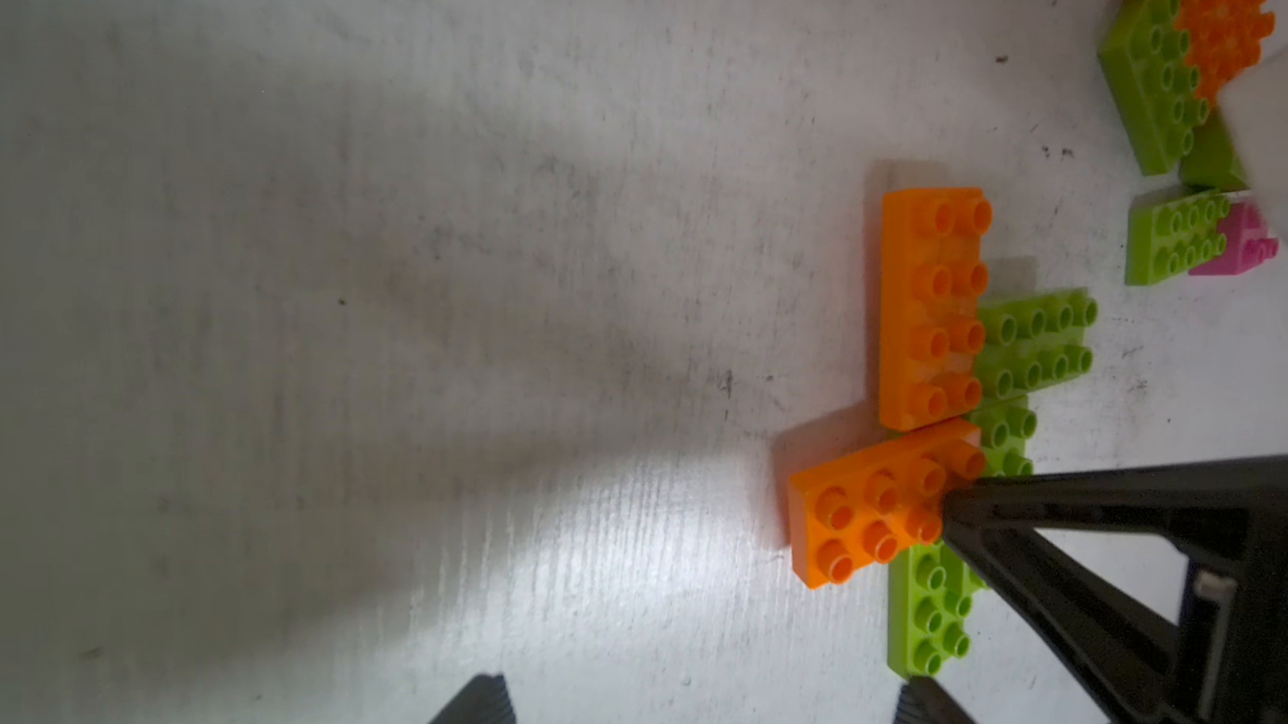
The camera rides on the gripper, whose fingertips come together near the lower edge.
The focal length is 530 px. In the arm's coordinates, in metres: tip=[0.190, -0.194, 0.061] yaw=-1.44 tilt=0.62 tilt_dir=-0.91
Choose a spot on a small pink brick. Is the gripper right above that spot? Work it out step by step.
Small pink brick: at (1249, 237)
Going straight down, the gripper lands at: (602, 583)
Gap right in the image: about 0.312 m
Gap up in the image: about 0.095 m
Image right, in the arm's axes = (cos(yaw), sin(yaw)) = (cos(-1.44), sin(-1.44)) = (0.130, -0.991)
Image up, in the arm's axes = (-sin(yaw), cos(yaw)) = (0.991, 0.130)
Move = gap right * image right + gap up * image up = 0.312 * (0.130, -0.991) + 0.095 * (0.991, 0.130) = (0.135, -0.297) m
Goal = tip + move = (0.190, -0.194) + (0.135, -0.297) = (0.325, -0.491) m
Distance to move = sqrt(0.135^2 + (-0.297)^2) = 0.326 m
Lined up (within 0.02 m)? 0.326 >= 0.02, so no
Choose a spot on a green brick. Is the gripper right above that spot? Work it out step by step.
Green brick: at (1032, 356)
Going straight down, the gripper lands at: (602, 583)
Gap right in the image: about 0.148 m
Gap up in the image: about 0.049 m
Image right, in the arm's axes = (cos(yaw), sin(yaw)) = (cos(-1.44), sin(-1.44)) = (0.130, -0.991)
Image up, in the arm's axes = (-sin(yaw), cos(yaw)) = (0.991, 0.130)
Move = gap right * image right + gap up * image up = 0.148 * (0.130, -0.991) + 0.049 * (0.991, 0.130) = (0.068, -0.140) m
Goal = tip + move = (0.190, -0.194) + (0.068, -0.140) = (0.258, -0.334) m
Distance to move = sqrt(0.068^2 + (-0.140)^2) = 0.156 m
Lined up (within 0.02 m)? 0.156 >= 0.02, so no
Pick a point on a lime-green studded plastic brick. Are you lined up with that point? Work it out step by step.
Lime-green studded plastic brick: at (1143, 52)
Going straight down, the gripper lands at: (602, 583)
Gap right in the image: about 0.204 m
Gap up in the image: about 0.151 m
Image right, in the arm's axes = (cos(yaw), sin(yaw)) = (cos(-1.44), sin(-1.44)) = (0.130, -0.991)
Image up, in the arm's axes = (-sin(yaw), cos(yaw)) = (0.991, 0.130)
Move = gap right * image right + gap up * image up = 0.204 * (0.130, -0.991) + 0.151 * (0.991, 0.130) = (0.176, -0.183) m
Goal = tip + move = (0.190, -0.194) + (0.176, -0.183) = (0.366, -0.377) m
Distance to move = sqrt(0.176^2 + (-0.183)^2) = 0.254 m
Lined up (within 0.02 m)? 0.254 >= 0.02, so no
